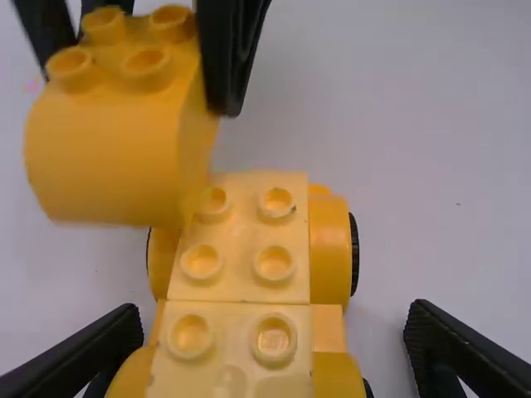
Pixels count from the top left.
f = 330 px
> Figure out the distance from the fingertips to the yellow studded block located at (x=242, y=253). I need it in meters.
0.031 m
